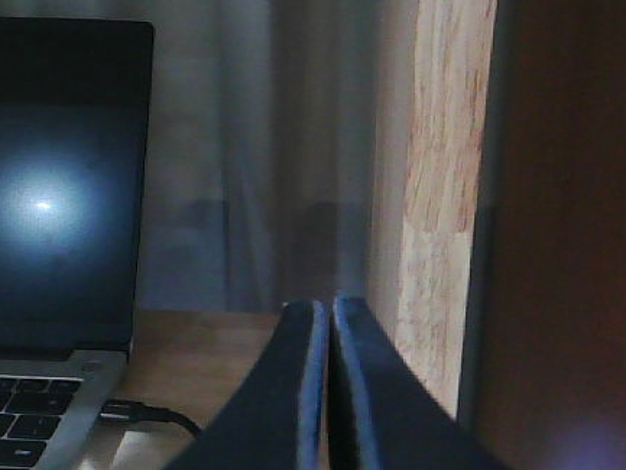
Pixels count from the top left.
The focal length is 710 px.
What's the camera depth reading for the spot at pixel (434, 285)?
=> About 25.1 centimetres.
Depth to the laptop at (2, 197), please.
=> About 48.6 centimetres.
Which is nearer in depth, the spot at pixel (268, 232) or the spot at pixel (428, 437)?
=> The spot at pixel (428, 437).
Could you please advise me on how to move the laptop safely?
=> Please unplug the cable from its side first, then lift it by its base rather than its screen.
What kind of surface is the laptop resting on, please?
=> A wooden surface
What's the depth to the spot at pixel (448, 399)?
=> About 30.1 centimetres.
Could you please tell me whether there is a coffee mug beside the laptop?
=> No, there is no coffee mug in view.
